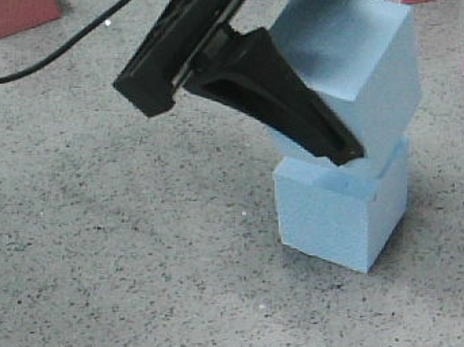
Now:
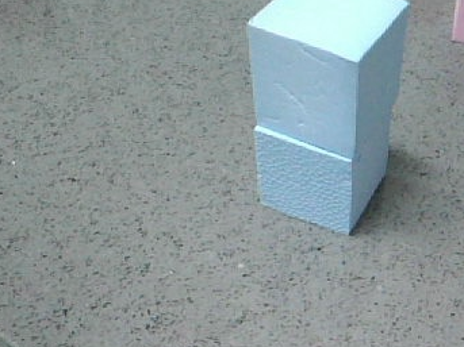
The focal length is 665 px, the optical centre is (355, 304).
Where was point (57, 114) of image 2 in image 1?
[82, 164]
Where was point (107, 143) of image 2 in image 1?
[131, 191]
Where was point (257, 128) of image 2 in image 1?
[276, 171]
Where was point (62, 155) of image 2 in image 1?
[88, 205]
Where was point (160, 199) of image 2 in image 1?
[183, 243]
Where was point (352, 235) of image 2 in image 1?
[371, 272]
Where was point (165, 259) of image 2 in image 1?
[189, 303]
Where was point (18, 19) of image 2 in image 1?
[44, 75]
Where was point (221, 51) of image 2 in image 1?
hidden
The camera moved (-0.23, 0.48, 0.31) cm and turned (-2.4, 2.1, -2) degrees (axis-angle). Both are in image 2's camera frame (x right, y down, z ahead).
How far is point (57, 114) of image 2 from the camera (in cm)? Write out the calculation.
Match in image 1: (82, 164)
Lens distortion: small
Without the rotation = (82, 164) rotated by (2.4, -2.1, 2) degrees = (56, 122)
Shift in y = 122 − 114 = 8 px, too small to triangulate
Estimated depth ≈ 45.2 cm
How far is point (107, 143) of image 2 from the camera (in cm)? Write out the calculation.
Match in image 1: (131, 191)
Lens distortion: small
Without the rotation = (131, 191) rotated by (2.4, -2.1, 2) degrees = (106, 152)
Shift in y = 152 − 143 = 9 px, too small to triangulate
Estimated depth ≈ 43.7 cm
